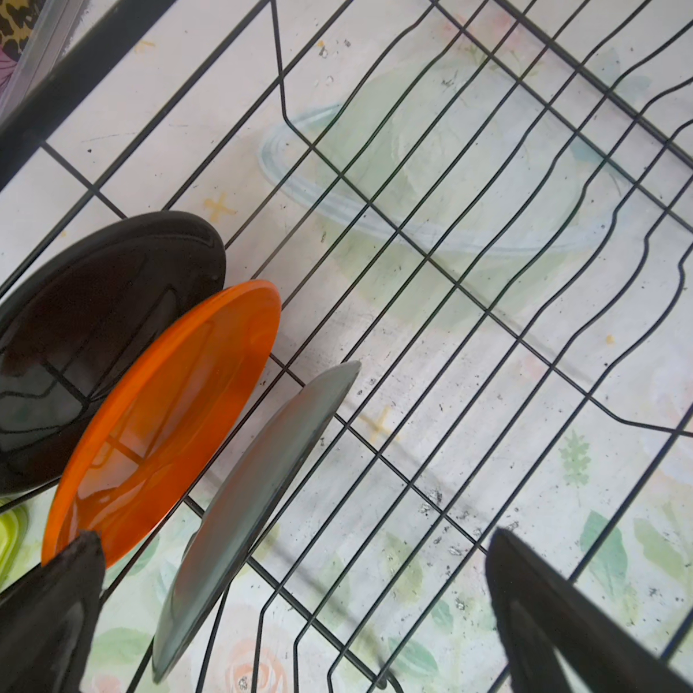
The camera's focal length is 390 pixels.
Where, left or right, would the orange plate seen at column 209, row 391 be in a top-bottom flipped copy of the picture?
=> left
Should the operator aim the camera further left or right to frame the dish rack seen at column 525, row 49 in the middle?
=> right
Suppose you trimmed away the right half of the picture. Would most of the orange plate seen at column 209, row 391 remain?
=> yes
